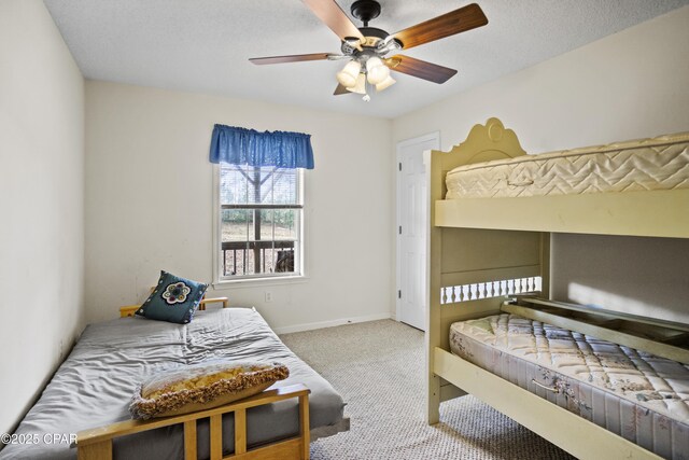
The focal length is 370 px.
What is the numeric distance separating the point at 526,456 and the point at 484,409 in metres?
0.46

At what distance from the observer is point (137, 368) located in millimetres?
2023

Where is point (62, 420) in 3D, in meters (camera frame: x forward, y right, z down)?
(1.49, -1.14, 0.77)

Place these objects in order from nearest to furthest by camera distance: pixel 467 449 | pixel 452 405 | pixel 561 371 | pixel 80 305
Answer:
pixel 561 371
pixel 467 449
pixel 452 405
pixel 80 305

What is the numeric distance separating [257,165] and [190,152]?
64 centimetres

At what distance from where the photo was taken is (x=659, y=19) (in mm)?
2178

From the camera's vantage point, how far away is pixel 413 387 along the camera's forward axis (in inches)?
106

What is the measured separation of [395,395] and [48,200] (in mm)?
2491

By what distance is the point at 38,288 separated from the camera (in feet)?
6.38

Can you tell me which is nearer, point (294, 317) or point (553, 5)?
point (553, 5)

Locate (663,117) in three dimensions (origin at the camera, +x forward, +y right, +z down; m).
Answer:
(2.17, 1.88, -0.66)

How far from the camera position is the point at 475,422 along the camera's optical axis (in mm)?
2201

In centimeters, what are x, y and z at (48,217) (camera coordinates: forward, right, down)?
(215, -172, -8)

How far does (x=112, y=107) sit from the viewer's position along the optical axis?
3.25m

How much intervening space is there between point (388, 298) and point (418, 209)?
3.94ft

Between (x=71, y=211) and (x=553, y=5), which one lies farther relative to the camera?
(x=71, y=211)

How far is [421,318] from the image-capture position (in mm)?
4035

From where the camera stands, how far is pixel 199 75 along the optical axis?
308 cm

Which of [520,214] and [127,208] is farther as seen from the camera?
[127,208]

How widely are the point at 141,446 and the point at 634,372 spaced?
1918mm

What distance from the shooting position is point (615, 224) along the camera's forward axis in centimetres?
137

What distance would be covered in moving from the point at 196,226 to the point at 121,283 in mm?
809

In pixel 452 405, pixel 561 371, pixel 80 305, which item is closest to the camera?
pixel 561 371
